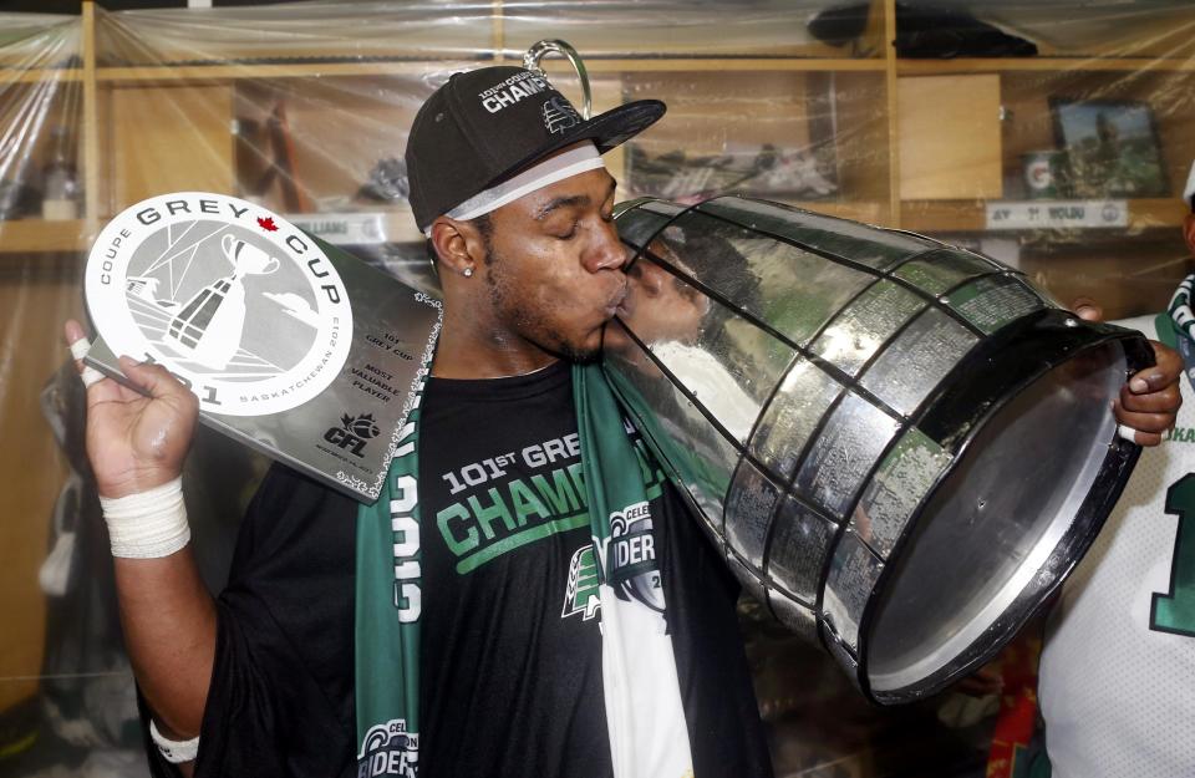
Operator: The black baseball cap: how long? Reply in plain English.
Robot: I make the black baseball cap about 0.3 m.
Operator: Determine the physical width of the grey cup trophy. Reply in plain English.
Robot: 0.4 m or so.
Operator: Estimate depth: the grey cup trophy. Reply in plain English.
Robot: Somewhere near 1.2 m.
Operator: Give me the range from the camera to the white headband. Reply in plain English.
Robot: That's 1.5 m.
